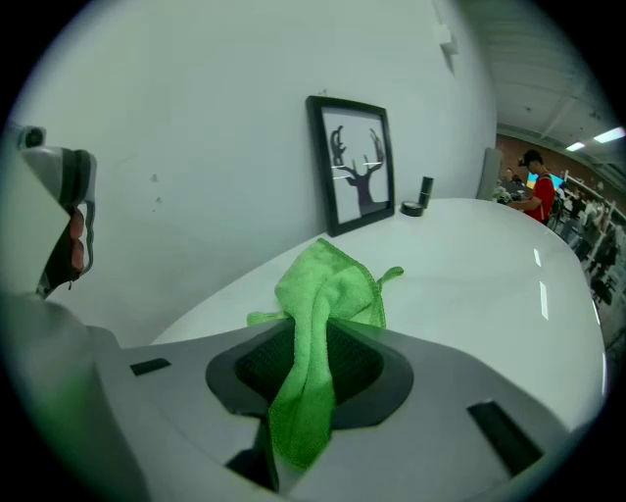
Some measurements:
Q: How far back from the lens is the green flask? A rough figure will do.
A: green flask not found
Q: Can the camera see the green cloth right now? Answer yes or no.
A: yes
